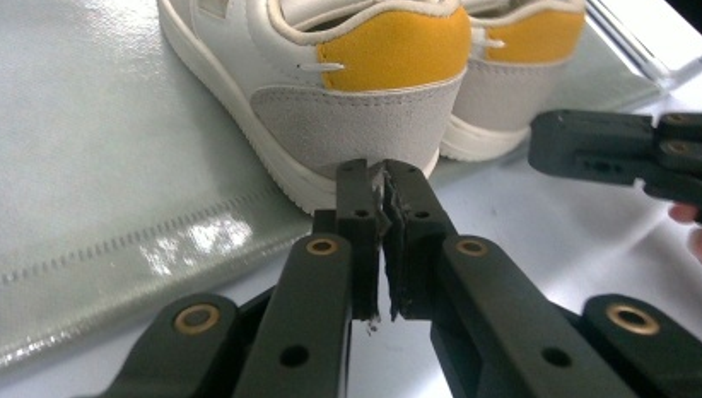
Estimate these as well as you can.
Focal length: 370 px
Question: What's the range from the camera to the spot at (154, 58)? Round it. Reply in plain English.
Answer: Roughly 16 centimeters from the viewpoint.

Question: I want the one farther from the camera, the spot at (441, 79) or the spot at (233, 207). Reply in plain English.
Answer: Looks like the spot at (233, 207).

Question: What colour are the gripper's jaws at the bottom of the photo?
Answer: Black

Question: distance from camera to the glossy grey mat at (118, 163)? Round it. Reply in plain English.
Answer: I'd say 13 centimeters.

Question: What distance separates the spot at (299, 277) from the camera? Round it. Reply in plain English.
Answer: It's 7 centimeters away.

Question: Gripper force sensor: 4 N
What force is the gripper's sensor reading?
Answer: 4 N

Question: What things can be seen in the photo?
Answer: A pair of shoes, a shiny mat or bag, gripper jaws, another gripper's tip, part of a hand

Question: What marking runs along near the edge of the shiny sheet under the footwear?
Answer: A line of short, stitch-like marks

